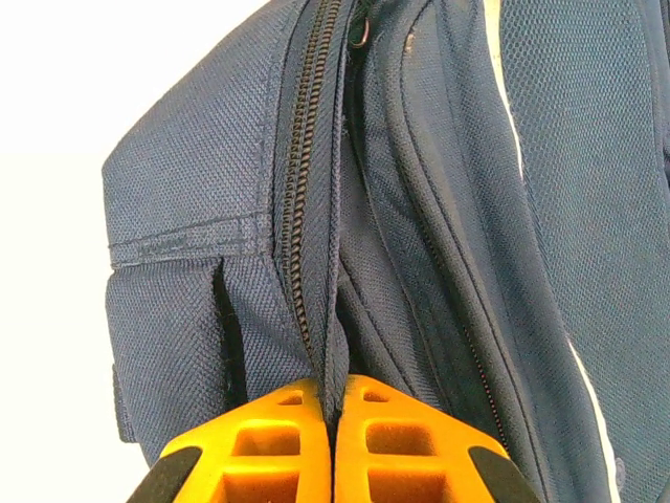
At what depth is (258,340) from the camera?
9.1 centimetres

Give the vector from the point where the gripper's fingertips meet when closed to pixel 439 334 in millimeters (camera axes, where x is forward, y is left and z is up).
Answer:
(30, -31, 8)

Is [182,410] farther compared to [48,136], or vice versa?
[48,136]

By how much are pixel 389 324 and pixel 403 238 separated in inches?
0.98

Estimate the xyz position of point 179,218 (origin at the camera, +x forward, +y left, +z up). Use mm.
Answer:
(94, 35, 7)

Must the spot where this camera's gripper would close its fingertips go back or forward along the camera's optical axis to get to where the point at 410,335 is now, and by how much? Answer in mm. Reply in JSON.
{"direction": "forward", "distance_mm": 28}

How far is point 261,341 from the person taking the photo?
91mm

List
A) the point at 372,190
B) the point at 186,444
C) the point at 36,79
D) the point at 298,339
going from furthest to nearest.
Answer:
the point at 36,79 → the point at 372,190 → the point at 298,339 → the point at 186,444

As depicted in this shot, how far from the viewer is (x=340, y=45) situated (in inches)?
3.35

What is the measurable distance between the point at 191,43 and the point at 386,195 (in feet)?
0.50

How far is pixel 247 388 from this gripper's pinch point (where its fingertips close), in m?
0.02

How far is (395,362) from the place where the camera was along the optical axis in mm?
118

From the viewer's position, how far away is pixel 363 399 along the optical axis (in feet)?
0.26

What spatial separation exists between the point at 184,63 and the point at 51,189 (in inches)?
3.47

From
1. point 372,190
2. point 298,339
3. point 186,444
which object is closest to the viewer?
point 186,444

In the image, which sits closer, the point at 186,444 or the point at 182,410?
the point at 186,444

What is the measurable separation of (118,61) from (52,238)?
0.09 meters

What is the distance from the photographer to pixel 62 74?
0.19 metres

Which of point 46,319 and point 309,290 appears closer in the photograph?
point 309,290

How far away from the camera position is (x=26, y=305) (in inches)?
7.58

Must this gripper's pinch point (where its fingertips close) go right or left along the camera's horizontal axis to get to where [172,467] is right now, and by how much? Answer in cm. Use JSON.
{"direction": "left", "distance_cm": 2.4}

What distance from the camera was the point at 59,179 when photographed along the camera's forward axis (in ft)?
0.63

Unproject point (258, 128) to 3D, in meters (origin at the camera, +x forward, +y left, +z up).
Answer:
(0.086, 0.016, 0.025)

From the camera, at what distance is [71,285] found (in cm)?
19.8

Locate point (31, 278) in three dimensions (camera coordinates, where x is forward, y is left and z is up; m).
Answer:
(0.193, 0.142, -0.014)

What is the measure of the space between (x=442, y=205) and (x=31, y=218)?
18.8cm
